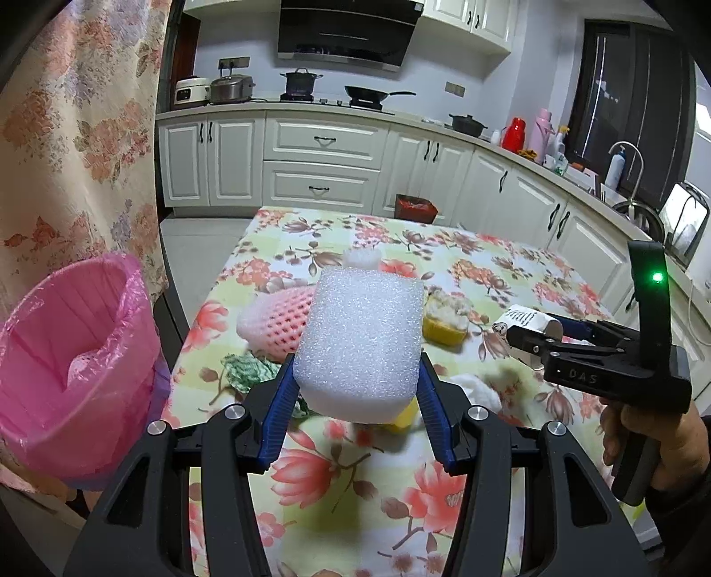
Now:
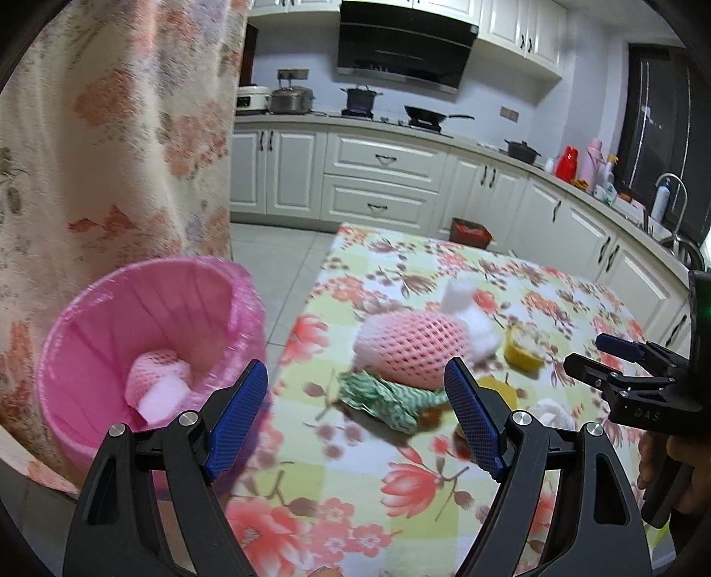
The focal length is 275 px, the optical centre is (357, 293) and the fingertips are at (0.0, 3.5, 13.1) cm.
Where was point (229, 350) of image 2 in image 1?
[111, 340]
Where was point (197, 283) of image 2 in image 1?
[109, 281]
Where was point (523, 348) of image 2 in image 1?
[439, 320]
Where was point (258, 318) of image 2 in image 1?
[140, 307]
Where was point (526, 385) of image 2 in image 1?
[446, 360]
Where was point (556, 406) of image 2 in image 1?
[471, 379]
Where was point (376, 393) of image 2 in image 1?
[256, 375]
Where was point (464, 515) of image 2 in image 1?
[366, 507]
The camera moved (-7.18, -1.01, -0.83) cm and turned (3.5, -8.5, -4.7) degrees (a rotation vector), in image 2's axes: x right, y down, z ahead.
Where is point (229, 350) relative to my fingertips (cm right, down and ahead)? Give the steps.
In image 1: (111, 340)
Lens distortion: too large to triangulate
Estimated depth ≈ 16.6 cm
Right of the camera ≈ -8.5 cm
Down from the camera ≈ 3.8 cm
Offset = (right, down, depth) - fingertips = (-8.5, 3.8, 16.6) - (0.0, 3.5, 13.1) = (-8.5, 0.3, 3.5) cm
Would closing now pinch that exact spot? no
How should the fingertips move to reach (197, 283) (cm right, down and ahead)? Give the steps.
In image 1: (109, 281)
Lens distortion: too large to triangulate
Estimated depth ≈ 27.0 cm
Right of the camera ≈ -17.9 cm
Down from the camera ≈ -1.1 cm
Offset = (right, down, depth) - fingertips = (-17.9, -1.1, 27.0) - (0.0, 3.5, 13.1) = (-17.9, -4.6, 13.9) cm
Would closing now pinch that exact spot? no
